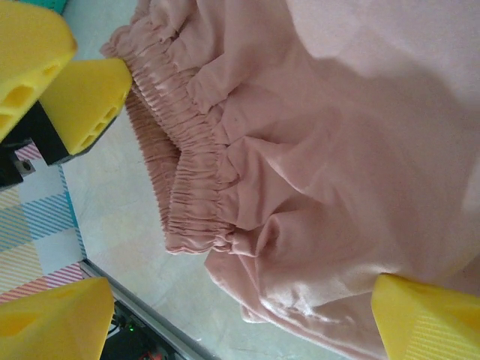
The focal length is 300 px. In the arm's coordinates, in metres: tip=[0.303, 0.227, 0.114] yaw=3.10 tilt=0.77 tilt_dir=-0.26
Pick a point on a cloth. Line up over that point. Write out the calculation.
Cloth: pixel (322, 166)
Where the gripper would land: (320, 236)
Error right in the picture ~ -0.005 m
Error up in the picture ~ 0.029 m
Picture right, in the arm's axes = (cos(yaw), sin(yaw)) = (cos(3.10), sin(3.10)) = (-0.999, 0.042)
Picture up, in the arm's axes = (-sin(yaw), cos(yaw)) = (-0.042, -0.999)
Move = error right * picture right + error up * picture up = -0.005 * (-0.999, 0.042) + 0.029 * (-0.042, -0.999) = (0.004, -0.029) m
New position = tip + move = (0.303, 0.227) + (0.004, -0.029) = (0.307, 0.198) m
Distance to move = sqrt(0.004**2 + (-0.029)**2) = 0.029 m
Already lined up (within 0.02 m)? 0.029 >= 0.02, so no
